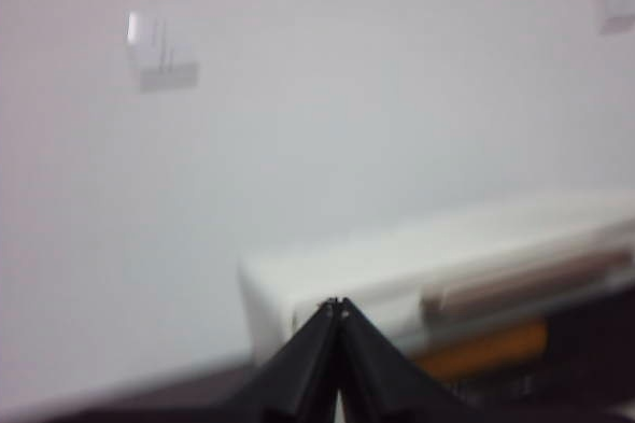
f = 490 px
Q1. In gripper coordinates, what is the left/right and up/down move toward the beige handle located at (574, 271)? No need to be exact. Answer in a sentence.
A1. To center the beige handle located at (574, 271) on the tool axis, the gripper moves 136 mm to the right and 59 mm down.

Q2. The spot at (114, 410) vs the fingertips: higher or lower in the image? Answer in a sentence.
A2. In the image, the spot at (114, 410) appears lower than the fingertips.

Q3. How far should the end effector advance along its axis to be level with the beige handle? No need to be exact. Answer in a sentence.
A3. Measured along the approach axis, the fingertips are short of the beige handle by 150 mm.

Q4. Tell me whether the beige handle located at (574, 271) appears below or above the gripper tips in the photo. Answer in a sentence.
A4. The beige handle located at (574, 271) appears above the gripper tips in the photo.

